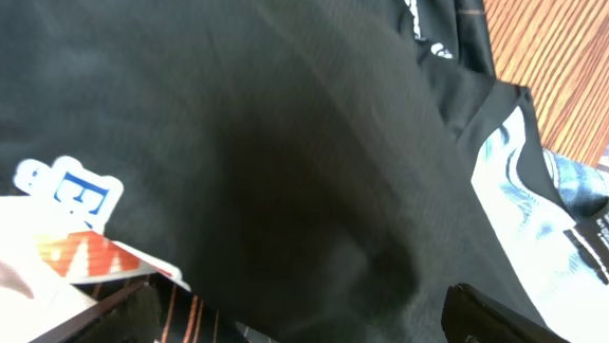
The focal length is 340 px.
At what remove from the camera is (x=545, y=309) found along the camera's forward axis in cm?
15.6

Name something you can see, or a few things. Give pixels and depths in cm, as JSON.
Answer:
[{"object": "black garment", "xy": [282, 145], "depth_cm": 10.4}]

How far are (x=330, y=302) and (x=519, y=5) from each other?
0.696ft

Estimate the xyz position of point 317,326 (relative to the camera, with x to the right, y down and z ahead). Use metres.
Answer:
(0.004, 0.047, 0.104)

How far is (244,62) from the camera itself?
103 millimetres

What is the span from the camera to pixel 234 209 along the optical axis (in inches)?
3.93

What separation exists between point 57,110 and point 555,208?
0.21m

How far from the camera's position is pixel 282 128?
4.11 inches

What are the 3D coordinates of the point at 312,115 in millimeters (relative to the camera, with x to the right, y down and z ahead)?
(2, -17, 107)

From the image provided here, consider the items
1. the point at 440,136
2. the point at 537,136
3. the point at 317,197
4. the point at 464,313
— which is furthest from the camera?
the point at 537,136

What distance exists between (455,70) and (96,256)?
16.5cm

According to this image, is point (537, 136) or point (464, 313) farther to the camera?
point (537, 136)

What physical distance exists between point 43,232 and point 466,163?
0.541ft

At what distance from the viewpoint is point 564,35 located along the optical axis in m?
0.22

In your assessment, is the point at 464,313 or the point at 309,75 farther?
the point at 309,75

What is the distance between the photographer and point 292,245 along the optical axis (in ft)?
0.34

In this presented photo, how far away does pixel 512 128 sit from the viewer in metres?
0.17

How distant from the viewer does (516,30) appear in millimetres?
209
